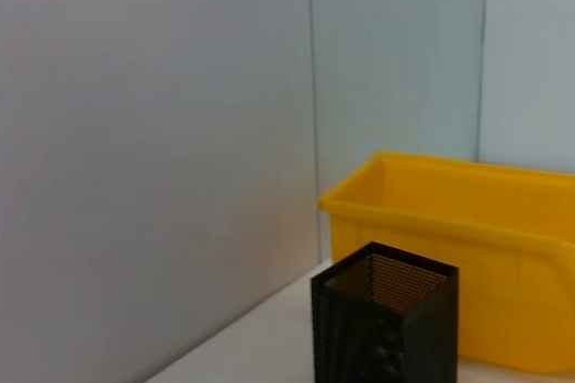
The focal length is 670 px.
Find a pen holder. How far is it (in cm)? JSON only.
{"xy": [385, 341], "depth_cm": 40.1}
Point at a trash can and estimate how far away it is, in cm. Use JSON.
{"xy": [489, 254], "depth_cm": 48.5}
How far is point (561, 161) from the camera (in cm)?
94.6
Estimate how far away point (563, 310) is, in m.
0.477
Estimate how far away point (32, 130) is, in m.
0.403
